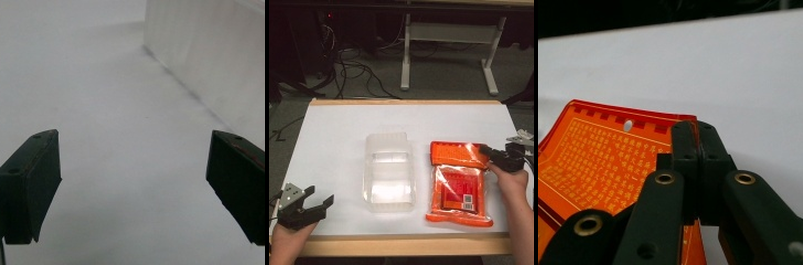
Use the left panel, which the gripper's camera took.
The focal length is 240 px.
(1) Of the container wall @ (253, 72) and pixel (23, 237), which has the smaller depth? Reply in plain English.
Solution: Of the container wall @ (253, 72) and pixel (23, 237), the camera is closer to pixel (23, 237).
(2) In this picture, how far from the camera is pixel (73, 102)? Reply in plain English.
Solution: The depth at pixel (73, 102) is 0.211 meters.
(3) How far from the camera would you say pixel (30, 152) is? Reply in plain English.
Solution: The depth of pixel (30, 152) is 0.078 meters.
(4) For pixel (125, 30) and pixel (171, 219), how much farther from the camera is the first? Reply in plain English.
Solution: The front-to-back separation from pixel (171, 219) back to pixel (125, 30) is 0.156 meters.
